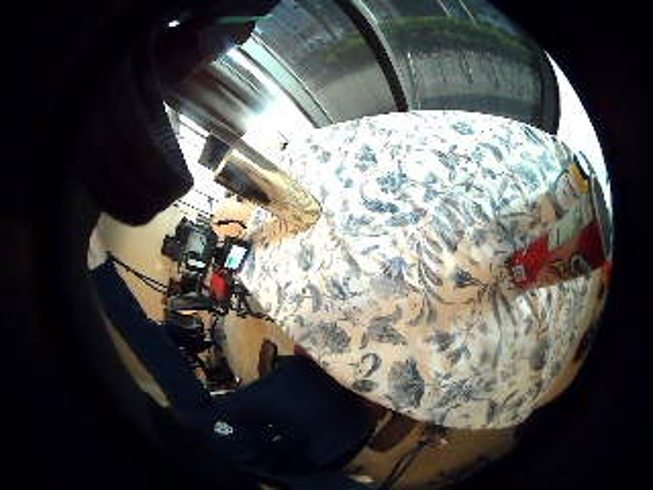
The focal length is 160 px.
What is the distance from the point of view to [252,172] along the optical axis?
0.274m

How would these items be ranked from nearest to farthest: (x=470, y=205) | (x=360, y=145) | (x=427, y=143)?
(x=470, y=205) → (x=427, y=143) → (x=360, y=145)

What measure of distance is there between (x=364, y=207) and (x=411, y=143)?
19.4 cm

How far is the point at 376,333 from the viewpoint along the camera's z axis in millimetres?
227

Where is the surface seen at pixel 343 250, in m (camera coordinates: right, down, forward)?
(0.030, 0.057, 0.329)

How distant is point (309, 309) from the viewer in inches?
12.69

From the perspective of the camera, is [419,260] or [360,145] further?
[360,145]

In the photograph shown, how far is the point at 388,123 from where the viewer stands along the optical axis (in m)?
0.388

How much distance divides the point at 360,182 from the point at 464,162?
236 millimetres

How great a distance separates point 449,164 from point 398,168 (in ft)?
0.361

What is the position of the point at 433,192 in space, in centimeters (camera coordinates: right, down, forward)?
(19.5, -5.7, 25.9)

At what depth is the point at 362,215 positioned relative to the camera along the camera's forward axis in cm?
33.4

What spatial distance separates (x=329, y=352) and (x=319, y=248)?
0.750ft

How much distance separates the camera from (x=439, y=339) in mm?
167

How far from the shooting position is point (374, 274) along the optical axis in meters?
0.272

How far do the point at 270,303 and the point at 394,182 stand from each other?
44.6 cm

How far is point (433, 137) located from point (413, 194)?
16.1 centimetres

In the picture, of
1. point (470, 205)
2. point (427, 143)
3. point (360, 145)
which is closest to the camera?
point (470, 205)

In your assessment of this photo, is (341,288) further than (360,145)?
No

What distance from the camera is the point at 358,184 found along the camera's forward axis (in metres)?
0.373

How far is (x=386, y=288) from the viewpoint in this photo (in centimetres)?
24.9

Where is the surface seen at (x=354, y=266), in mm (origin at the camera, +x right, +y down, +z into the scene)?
(48, 85, 301)

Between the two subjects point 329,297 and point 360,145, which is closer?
point 329,297
